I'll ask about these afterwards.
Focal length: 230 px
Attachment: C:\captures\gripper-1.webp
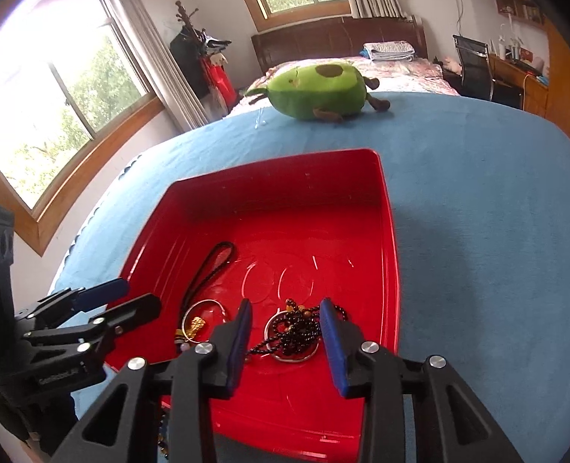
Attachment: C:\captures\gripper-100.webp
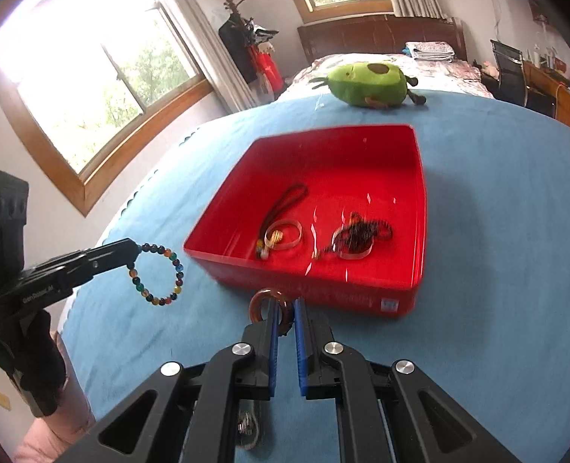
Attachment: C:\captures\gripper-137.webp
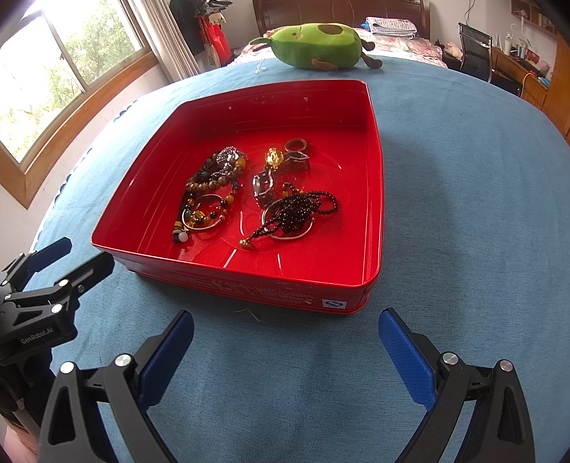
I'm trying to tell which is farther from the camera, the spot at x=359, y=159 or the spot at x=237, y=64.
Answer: the spot at x=237, y=64
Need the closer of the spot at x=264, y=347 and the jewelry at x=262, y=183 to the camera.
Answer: the spot at x=264, y=347
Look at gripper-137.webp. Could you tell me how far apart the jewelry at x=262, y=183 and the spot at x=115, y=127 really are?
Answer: 66.3 centimetres
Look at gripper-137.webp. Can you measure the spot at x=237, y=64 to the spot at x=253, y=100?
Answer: 40.8 centimetres
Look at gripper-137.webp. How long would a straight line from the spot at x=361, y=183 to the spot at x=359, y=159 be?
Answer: 3.7 centimetres
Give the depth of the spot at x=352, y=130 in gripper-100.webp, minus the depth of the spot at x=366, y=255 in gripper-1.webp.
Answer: 9.2 centimetres
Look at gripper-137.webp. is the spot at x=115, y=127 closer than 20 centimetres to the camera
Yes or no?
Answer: no
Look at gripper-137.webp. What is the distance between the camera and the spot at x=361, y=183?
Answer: 21.7 centimetres
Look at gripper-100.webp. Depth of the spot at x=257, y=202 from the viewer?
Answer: 36.2 centimetres
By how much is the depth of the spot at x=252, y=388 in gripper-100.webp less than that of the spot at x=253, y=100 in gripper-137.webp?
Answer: 19.9 centimetres
